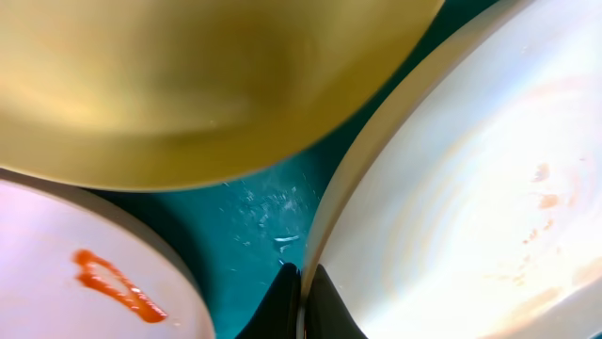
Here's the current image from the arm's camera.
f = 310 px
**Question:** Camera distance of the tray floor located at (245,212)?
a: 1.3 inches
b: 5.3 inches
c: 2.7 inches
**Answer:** b

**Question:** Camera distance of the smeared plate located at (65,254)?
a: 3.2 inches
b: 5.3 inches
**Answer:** b

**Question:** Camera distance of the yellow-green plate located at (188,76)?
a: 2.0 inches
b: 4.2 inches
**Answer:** b

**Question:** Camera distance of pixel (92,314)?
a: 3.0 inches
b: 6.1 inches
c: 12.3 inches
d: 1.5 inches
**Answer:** b

